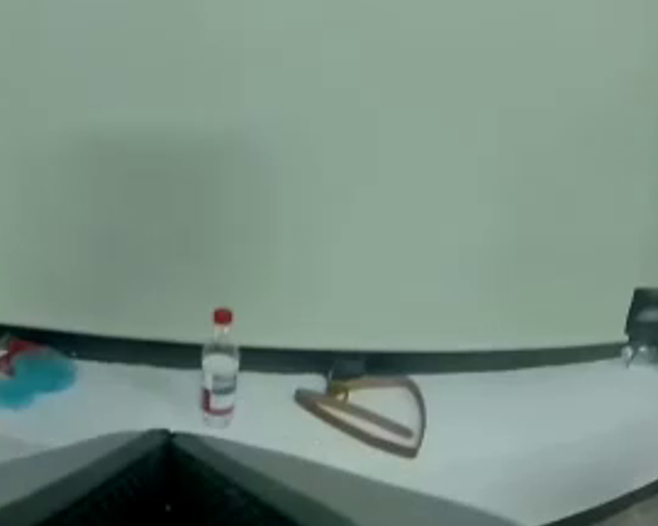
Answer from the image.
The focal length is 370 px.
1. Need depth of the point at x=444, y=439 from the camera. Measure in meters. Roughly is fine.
0.72 m
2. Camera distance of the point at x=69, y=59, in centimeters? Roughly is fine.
49 cm
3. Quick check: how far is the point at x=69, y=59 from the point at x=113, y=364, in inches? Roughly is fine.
26 in
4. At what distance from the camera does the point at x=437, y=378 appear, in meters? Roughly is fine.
0.94 m
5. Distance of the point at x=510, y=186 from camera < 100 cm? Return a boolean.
true
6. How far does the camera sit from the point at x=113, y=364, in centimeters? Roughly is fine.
72 cm
